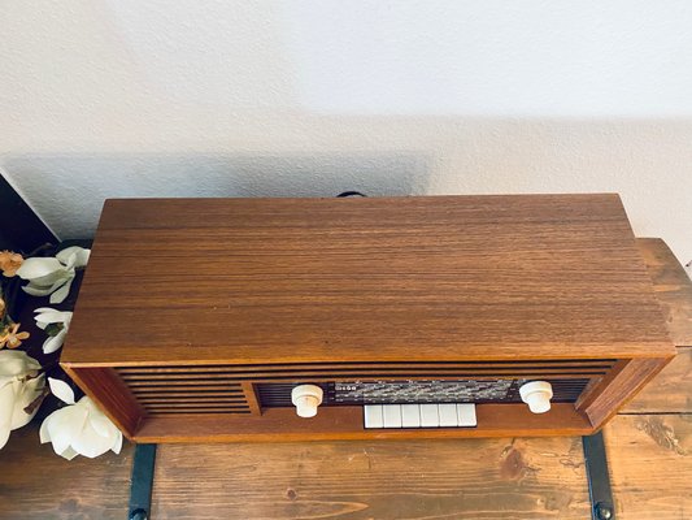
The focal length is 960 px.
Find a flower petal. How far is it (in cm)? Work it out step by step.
Pixel: (66, 427)
Opposite edges: (53, 450), (78, 406)
Apparent size = √((78 - 53)² + (450 - 406)²) = 51 px
Actual size ≈ 5.2 cm
Distance from the camera = focal length · actual size / apparent size = 960 · 5.2 / 51 = 97.9 cm
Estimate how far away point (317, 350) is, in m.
0.90
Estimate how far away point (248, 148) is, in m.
1.06
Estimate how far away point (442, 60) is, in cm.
95.2
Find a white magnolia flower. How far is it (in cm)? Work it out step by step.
Pixel: (78, 427)
Opposite edges: (48, 382), (118, 453)
Apparent size = √((118 - 48)² + (453 - 382)²) = 100 px
Actual size ≈ 10.2 cm
Distance from the camera = focal length · actual size / apparent size = 960 · 10.2 / 100 = 97.9 cm
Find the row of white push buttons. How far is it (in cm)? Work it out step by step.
Pixel: (420, 415)
Opposite edges: (365, 416), (474, 415)
Apparent size = √((474 - 365)² + (416 - 415)²) = 109 px
Actual size ≈ 11.5 cm
Distance from the camera = focal length · actual size / apparent size = 960 · 11.5 / 109 = 101.3 cm
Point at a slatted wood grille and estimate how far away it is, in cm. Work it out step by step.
Pixel: (233, 394)
Opposite edges: (131, 386), (610, 367)
Apparent size = √((610 - 131)² + (386 - 367)²) = 479 px
Actual size ≈ 47.1 cm
Distance from the camera = focal length · actual size / apparent size = 960 · 47.1 / 479 = 94.4 cm
